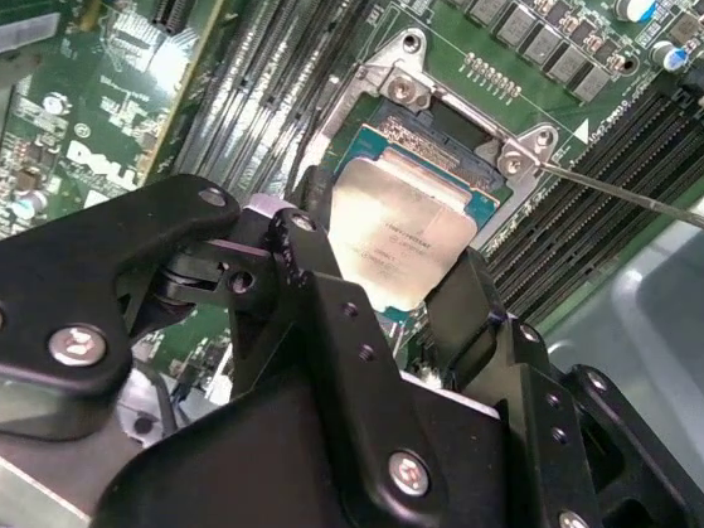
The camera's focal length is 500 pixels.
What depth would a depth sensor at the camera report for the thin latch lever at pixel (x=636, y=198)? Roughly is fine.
13 centimeters
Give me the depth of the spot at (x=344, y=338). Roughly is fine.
8 centimeters
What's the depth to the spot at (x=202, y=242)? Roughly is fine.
10 centimeters
